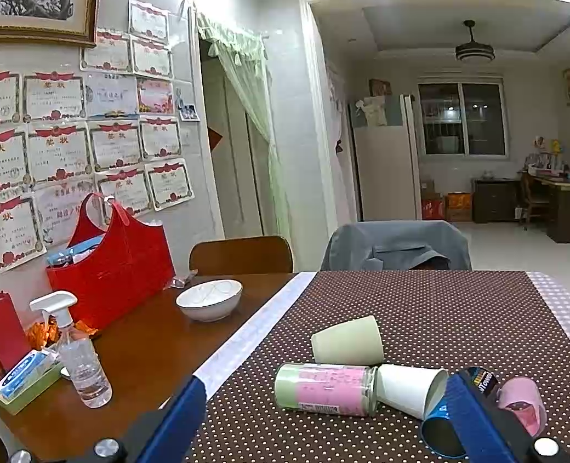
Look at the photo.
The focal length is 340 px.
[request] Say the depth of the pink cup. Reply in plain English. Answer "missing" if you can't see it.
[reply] About 270 millimetres from the camera.
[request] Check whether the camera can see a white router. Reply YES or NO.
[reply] NO.
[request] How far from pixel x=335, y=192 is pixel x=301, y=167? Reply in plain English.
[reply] About 328 millimetres.
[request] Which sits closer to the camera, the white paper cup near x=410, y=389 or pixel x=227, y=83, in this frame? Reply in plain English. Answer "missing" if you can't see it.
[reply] Pretty sure it's the white paper cup near x=410, y=389.
